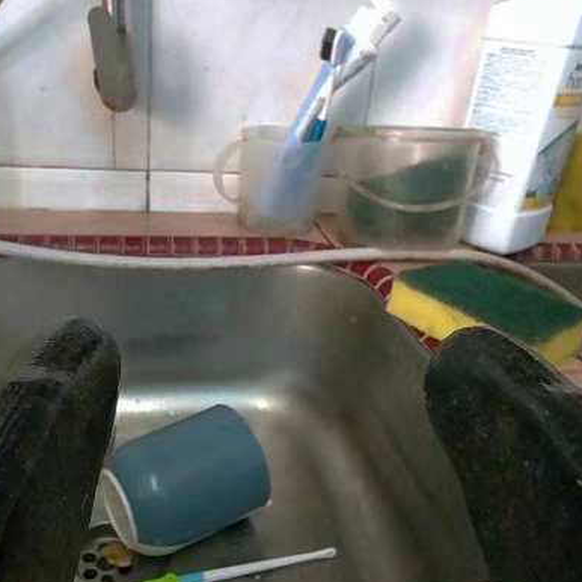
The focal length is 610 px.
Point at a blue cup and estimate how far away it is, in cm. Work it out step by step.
Position in the image: (189, 478)
Edge pixels: (109, 514), (260, 448)
Apparent size = √((260 - 109)² + (514 - 448)²) = 165 px
True size ≈ 10.6 cm
Distance from the camera = focal length × true size / apparent size = 610 × 10.6 / 165 = 39.2 cm
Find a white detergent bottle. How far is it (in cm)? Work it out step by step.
Position in the image: (548, 35)
Edge pixels: (477, 79), (580, 113)
Apparent size = √((580 - 477)² + (113 - 79)²) = 108 px
True size ≈ 8.1 cm
Distance from the camera = focal length × true size / apparent size = 610 × 8.1 / 108 = 45.8 cm
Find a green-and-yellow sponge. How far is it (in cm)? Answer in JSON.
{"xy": [444, 299], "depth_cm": 35.9}
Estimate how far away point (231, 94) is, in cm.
50.2
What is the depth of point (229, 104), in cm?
50.6
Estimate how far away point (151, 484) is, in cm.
37.3
